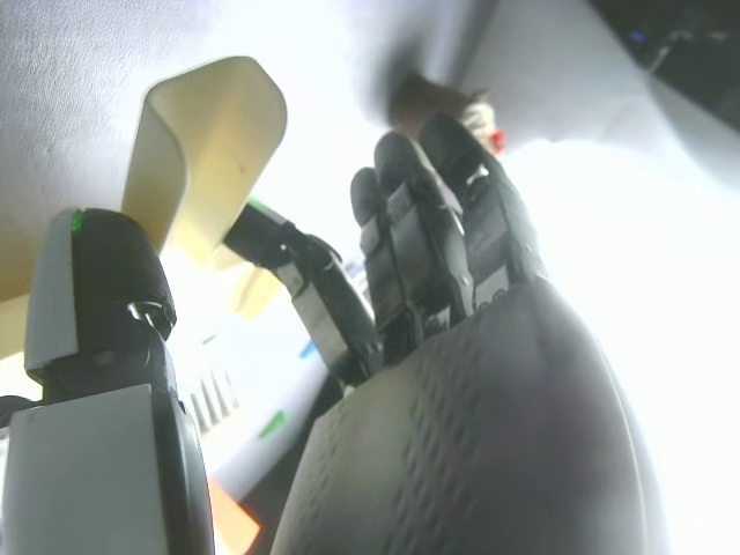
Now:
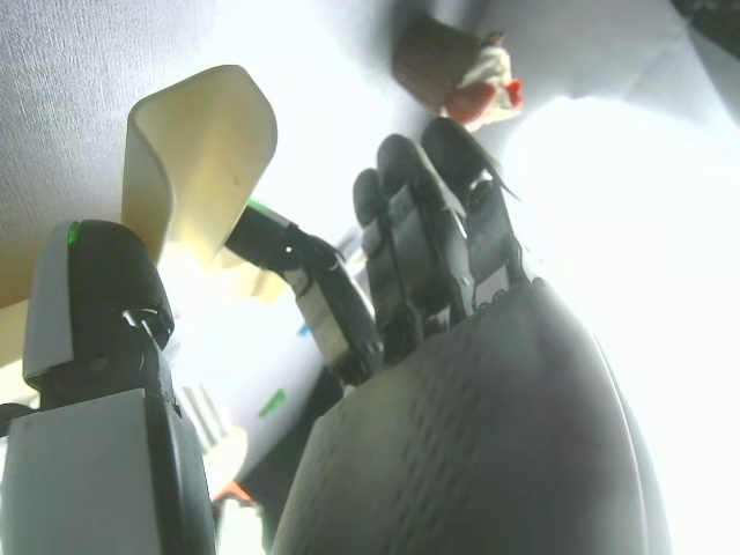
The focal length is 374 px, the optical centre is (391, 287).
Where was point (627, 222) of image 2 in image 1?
[607, 248]
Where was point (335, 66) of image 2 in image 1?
[340, 123]
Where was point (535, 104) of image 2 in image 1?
[518, 145]
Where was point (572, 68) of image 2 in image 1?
[549, 115]
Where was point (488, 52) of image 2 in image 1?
[473, 108]
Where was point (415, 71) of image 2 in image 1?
[409, 122]
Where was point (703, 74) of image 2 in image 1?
[664, 119]
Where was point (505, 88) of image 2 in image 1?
[488, 138]
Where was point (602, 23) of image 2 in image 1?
[574, 76]
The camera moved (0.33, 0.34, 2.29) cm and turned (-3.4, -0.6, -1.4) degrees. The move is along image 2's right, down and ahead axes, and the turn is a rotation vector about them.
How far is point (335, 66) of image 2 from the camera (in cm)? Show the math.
Same point in image 1: (340, 123)
Lens distortion: small
With the camera's turn undone = (340, 123) rotated by (3.4, 0.6, 1.4) degrees = (347, 95)
Parallax in y = 95 - 66 = 29 px
Pixels from centre = 95 - 287 = -192 px
Depth = (focal length × move down - pixels from centre × move ahead) / parallax = (374 × 0.34 - (-192) × 2.29) / 29 = (127.16 - (-439.68)) / 29 = 566.84 / 29 = 19.5 cm
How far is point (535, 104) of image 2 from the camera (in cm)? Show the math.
Same point in image 1: (518, 145)
Lens distortion: small
With the camera's turn undone = (518, 145) rotated by (3.4, 0.6, 1.4) degrees = (529, 122)
Parallax in y = 122 - 104 = 18 px
Pixels from centre = 122 - 287 = -165 px
Depth = (focal length × move down - pixels from centre × move ahead) / parallax = (374 × 0.34 - (-165) × 2.29) / 18 = (127.16 - (-377.85)) / 18 = 505.01 / 18 = 28.1 cm
